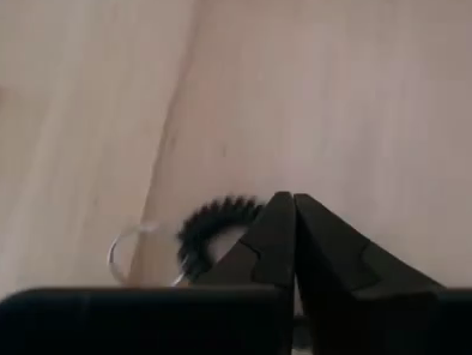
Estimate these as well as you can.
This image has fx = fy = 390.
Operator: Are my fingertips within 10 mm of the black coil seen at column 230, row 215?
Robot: nope
